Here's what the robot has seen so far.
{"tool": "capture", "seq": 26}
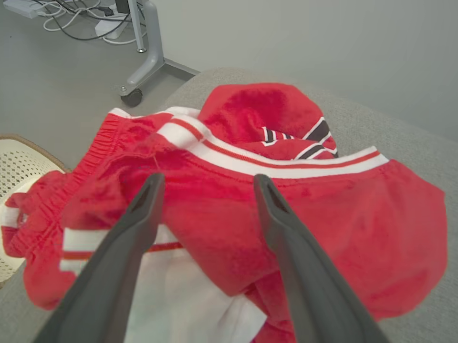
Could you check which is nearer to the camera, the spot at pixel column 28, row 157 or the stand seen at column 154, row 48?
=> That would be the spot at pixel column 28, row 157.
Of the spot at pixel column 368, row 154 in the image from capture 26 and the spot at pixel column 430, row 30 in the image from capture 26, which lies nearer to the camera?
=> The spot at pixel column 368, row 154 in the image from capture 26.
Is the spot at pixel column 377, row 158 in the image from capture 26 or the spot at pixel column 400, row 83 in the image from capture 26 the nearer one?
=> The spot at pixel column 377, row 158 in the image from capture 26 is the nearer one.
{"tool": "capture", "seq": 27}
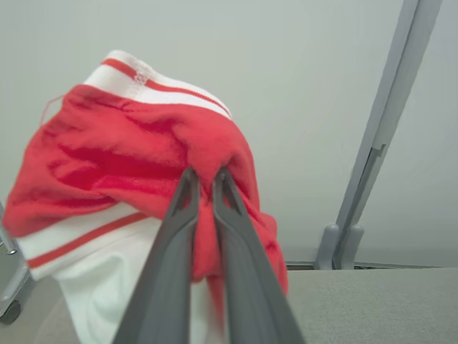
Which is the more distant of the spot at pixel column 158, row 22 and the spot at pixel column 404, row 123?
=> That would be the spot at pixel column 404, row 123.
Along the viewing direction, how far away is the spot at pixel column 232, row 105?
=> The depth is 23.1 inches.
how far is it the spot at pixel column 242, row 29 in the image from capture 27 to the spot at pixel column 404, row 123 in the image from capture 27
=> Estimated: 16.7 inches.
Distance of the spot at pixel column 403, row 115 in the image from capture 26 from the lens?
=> The camera is 22.2 inches from the spot at pixel column 403, row 115 in the image from capture 26.
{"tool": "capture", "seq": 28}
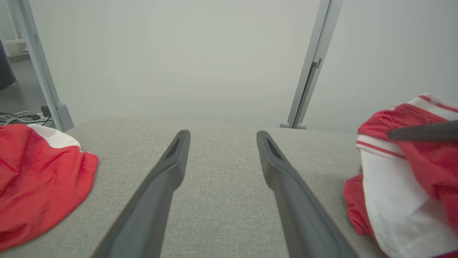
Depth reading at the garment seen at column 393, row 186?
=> Around 6.9 inches.
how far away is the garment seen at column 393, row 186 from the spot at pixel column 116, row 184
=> Around 13.2 inches.
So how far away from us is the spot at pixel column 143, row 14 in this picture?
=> It's about 22.4 inches away.
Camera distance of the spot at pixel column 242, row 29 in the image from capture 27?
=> Maybe 19.8 inches.
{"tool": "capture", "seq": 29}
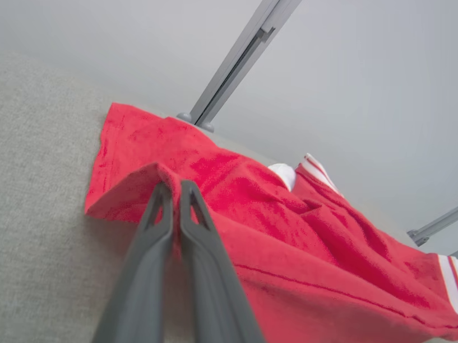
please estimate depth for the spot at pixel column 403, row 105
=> Approximately 31.3 inches.
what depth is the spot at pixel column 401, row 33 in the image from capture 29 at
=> That's 26.0 inches.
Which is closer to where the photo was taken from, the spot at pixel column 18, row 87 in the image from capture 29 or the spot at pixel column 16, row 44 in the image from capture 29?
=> Looks like the spot at pixel column 18, row 87 in the image from capture 29.
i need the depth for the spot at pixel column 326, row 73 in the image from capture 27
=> Looks like 21.9 inches.
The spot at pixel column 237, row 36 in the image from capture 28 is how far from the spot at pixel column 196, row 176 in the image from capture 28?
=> The distance is about 20.0 inches.
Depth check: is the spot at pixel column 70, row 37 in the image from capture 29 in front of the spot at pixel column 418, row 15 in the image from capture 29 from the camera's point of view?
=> Yes.
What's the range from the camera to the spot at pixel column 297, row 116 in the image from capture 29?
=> About 30.1 inches from the camera.
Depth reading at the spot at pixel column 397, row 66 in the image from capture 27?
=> It's 21.7 inches away.
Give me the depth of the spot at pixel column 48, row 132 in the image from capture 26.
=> 28.0 inches.
